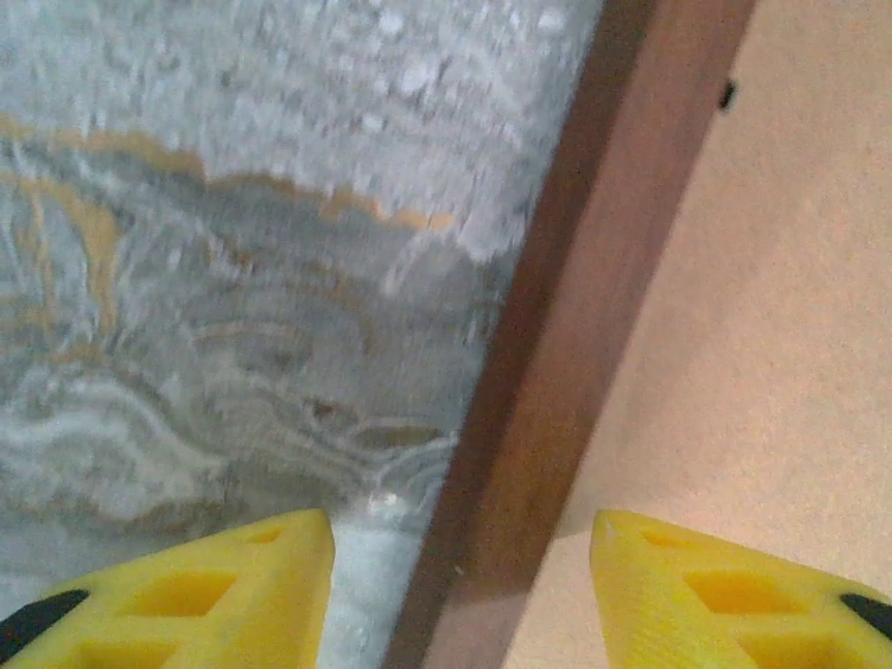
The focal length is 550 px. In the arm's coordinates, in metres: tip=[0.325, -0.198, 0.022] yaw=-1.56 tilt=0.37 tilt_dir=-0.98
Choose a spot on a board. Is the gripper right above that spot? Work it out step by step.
Board: at (779, 347)
Spot straight below the gripper: (460, 541)
Offset right in the image ≈ 0.069 m
Offset up in the image ≈ 0.027 m
Image right, in the arm's axes = (cos(yaw), sin(yaw)) = (cos(-1.56), sin(-1.56)) = (0.011, -1.000)
Image up, in the arm's axes = (-sin(yaw), cos(yaw)) = (1.000, 0.011)
Move = offset right × image right + offset up × image up = 0.069 × (0.011, -1.000) + 0.027 × (1.000, 0.011) = (0.028, -0.069) m
Target = tip + move = (0.325, -0.198) + (0.028, -0.069) = (0.353, -0.267) m
Length of the move = √(0.028² + (-0.069)²) = 0.074 m
Lined up (within 0.02 m)? 0.074 ≥ 0.02, so no
